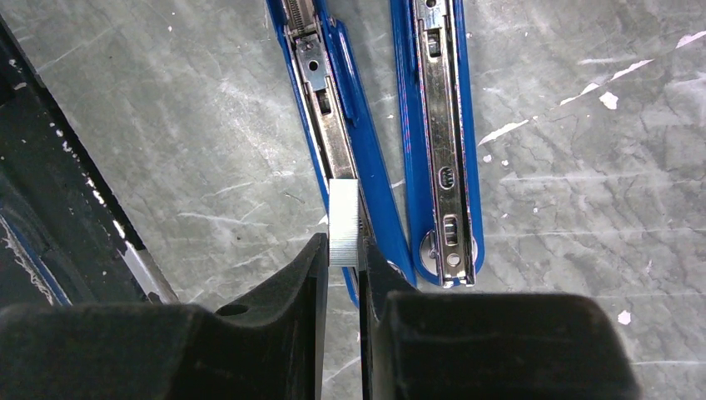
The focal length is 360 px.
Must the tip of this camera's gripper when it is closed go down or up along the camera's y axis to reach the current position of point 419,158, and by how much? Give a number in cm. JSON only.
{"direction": "up", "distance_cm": 3.8}

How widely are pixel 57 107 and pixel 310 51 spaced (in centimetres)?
15.6

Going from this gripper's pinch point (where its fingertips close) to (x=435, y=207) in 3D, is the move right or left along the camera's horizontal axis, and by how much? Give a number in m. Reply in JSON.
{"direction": "right", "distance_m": 0.039}

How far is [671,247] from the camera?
6.99 inches

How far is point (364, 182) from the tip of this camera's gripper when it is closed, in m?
0.041

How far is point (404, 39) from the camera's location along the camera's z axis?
16.4 centimetres

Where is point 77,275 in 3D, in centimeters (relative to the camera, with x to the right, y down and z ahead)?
(-17.3, 4.7, 21.9)

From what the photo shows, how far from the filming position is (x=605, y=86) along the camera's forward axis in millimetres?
166

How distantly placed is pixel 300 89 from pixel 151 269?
14.5cm

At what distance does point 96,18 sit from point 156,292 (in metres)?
0.154

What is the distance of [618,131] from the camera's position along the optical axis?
0.169 metres

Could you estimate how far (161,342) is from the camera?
31mm

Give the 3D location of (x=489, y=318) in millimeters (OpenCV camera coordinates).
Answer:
(12, 11, 32)

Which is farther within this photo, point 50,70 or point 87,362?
point 50,70

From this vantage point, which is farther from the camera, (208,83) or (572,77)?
(208,83)

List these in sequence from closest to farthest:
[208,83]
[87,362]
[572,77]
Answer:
[87,362], [572,77], [208,83]

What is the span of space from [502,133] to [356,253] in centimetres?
9.5

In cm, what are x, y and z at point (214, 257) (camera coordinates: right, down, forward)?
(-8.4, 3.4, 20.7)

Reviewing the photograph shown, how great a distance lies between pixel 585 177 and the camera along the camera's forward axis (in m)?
0.175

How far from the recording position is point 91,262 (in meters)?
0.216

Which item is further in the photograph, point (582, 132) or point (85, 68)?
point (85, 68)

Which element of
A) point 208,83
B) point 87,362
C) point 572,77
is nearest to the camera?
point 87,362

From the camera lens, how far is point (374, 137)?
0.582 feet

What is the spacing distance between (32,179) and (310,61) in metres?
0.185

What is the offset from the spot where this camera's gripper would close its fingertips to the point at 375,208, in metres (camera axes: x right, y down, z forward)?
(0.014, -0.013, 0.034)

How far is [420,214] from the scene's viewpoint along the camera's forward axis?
179 mm

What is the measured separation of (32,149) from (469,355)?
266 millimetres
